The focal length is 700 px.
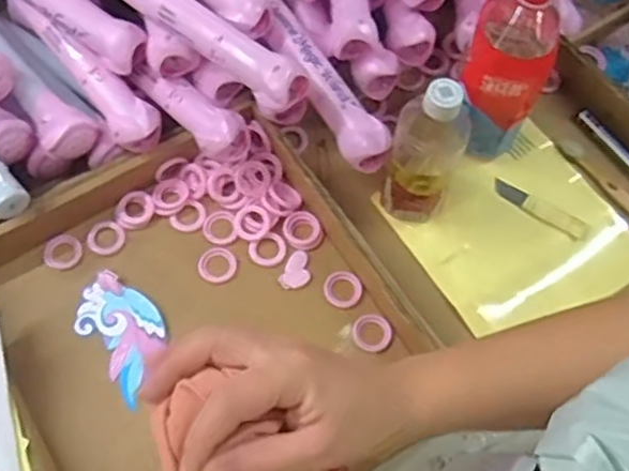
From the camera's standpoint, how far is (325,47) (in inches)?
27.66

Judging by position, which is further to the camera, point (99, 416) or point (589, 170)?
point (589, 170)

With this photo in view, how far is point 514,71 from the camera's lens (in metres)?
0.633

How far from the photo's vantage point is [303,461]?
337 mm

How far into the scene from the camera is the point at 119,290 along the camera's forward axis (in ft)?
2.241

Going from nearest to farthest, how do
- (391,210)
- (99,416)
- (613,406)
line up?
1. (613,406)
2. (99,416)
3. (391,210)

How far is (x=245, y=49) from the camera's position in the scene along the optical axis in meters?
0.617

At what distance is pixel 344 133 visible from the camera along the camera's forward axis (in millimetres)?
656

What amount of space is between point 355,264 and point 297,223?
0.241 ft

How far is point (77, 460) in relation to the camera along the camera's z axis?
63.0 cm

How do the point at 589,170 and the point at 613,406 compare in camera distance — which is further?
the point at 589,170

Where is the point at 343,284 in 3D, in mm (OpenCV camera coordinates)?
(29, 49, 700)

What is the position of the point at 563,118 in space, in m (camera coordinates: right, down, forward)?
(0.281, -0.133, 0.794)

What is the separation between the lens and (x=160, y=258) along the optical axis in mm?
701

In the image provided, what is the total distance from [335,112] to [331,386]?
363 millimetres

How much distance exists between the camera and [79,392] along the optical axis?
0.653m

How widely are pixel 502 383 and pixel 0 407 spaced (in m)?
0.432

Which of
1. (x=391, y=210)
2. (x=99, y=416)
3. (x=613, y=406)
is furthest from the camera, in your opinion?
(x=391, y=210)

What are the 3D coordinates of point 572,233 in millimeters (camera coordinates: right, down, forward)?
(266, -2, 722)

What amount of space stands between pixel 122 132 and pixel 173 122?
52mm

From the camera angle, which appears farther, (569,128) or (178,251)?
(569,128)

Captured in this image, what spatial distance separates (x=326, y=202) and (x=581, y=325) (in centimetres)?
33.0

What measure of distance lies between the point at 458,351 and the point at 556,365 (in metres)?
0.054
